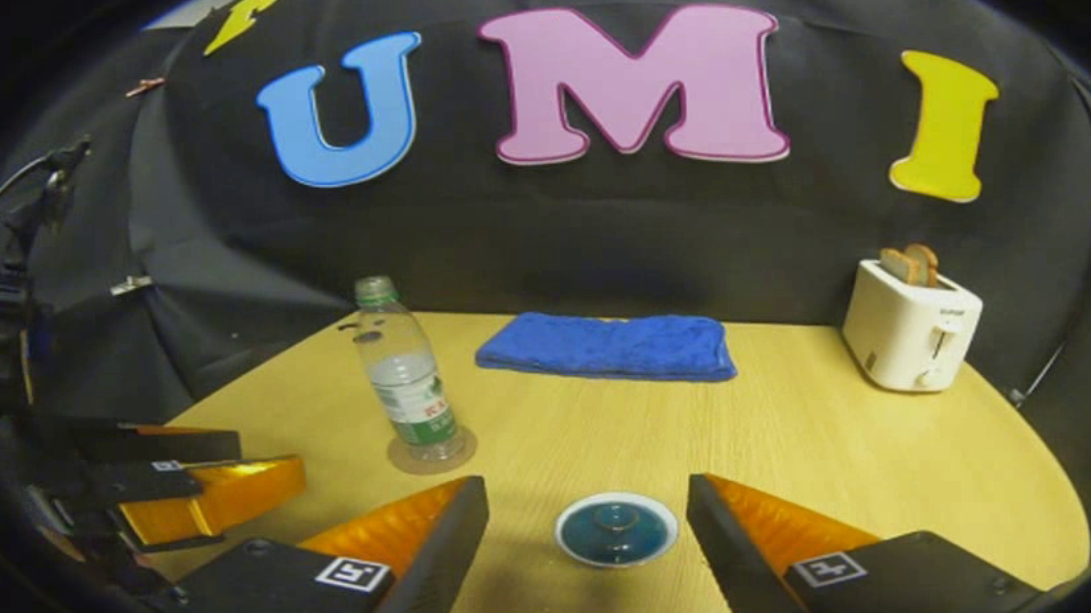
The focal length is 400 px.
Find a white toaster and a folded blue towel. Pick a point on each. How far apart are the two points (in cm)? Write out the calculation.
White toaster: at (912, 337), depth ~ 34.9 cm
Folded blue towel: at (608, 348), depth ~ 53.9 cm
Gap across the image ~ 36.4 cm
Depth gap = 53.9 - 34.9 = 19.0 cm
Straight-line distance = sqrt(gap across the image**2 + depth gap**2) = sqrt(36.4**2 + 19.0**2) = 41.1 cm
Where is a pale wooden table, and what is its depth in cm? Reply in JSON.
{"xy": [859, 441], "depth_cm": 33.7}
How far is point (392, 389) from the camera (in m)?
0.29
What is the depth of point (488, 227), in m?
0.54
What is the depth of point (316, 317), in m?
0.67
